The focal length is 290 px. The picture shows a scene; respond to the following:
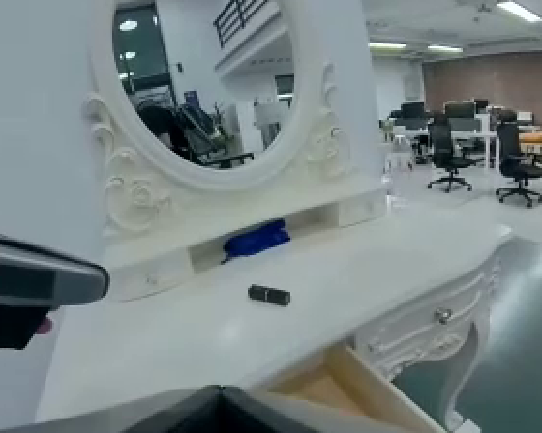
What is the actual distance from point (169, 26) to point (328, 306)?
4.854 m

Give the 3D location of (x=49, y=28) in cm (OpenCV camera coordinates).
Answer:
(-44.4, -41.5, 45.5)

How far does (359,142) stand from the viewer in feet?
2.866

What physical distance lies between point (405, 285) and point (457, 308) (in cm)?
18.5

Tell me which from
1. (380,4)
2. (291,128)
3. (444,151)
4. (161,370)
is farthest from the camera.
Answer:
(444,151)

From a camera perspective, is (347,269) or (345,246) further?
(345,246)

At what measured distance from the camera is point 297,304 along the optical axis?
18.49 inches

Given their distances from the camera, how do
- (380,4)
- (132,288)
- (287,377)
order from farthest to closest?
1. (380,4)
2. (132,288)
3. (287,377)

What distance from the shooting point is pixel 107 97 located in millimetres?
532

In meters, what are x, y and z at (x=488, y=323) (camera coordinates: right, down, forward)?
(0.599, 0.272, 0.686)

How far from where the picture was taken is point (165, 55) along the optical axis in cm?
396.9

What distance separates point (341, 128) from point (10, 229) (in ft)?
2.855

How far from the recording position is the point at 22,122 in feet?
1.530

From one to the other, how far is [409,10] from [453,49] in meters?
1.831

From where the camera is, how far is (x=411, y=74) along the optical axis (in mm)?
5693

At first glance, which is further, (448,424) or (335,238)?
(448,424)

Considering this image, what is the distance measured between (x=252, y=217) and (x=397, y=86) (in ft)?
20.349

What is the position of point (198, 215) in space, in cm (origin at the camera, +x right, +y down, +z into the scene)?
(-16.9, -0.4, 67.1)

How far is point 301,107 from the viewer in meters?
0.765

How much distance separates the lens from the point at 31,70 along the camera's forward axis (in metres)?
0.457

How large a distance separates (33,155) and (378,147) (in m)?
0.962

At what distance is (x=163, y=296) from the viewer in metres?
0.540

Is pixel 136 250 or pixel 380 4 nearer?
pixel 136 250
